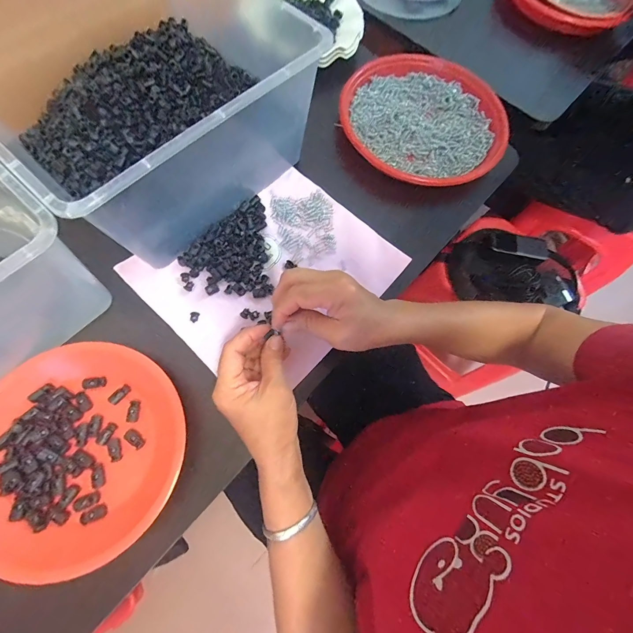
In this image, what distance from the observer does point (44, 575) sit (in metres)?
0.252

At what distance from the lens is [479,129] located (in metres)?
0.462

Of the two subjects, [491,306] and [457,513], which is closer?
[457,513]

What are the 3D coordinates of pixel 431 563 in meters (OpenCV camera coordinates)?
(0.082, 0.177, 0.222)

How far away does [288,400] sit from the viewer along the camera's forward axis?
281 mm

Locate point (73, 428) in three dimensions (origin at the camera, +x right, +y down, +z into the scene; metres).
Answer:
(-0.240, 0.111, 0.305)

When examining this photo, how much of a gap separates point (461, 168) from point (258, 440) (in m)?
0.444

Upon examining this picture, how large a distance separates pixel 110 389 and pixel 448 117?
575 millimetres

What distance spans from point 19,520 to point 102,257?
26.7 centimetres

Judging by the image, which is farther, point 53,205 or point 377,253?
point 377,253

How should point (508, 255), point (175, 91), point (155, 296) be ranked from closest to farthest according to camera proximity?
point (155, 296)
point (175, 91)
point (508, 255)

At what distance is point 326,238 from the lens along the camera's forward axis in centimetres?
39.5

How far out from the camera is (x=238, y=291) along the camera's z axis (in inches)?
14.29

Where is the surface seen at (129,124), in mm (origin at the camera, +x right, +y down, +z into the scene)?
(-221, -227, 367)

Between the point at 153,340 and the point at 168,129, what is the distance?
0.244 meters

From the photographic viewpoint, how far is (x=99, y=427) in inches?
12.09

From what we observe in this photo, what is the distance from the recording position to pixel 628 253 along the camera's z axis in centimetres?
84.8

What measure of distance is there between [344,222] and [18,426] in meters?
0.403

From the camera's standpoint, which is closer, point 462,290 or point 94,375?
point 94,375

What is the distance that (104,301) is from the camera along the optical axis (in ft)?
1.154

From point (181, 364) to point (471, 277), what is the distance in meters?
0.620

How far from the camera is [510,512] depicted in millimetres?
204

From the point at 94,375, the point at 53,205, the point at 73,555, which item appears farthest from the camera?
the point at 94,375
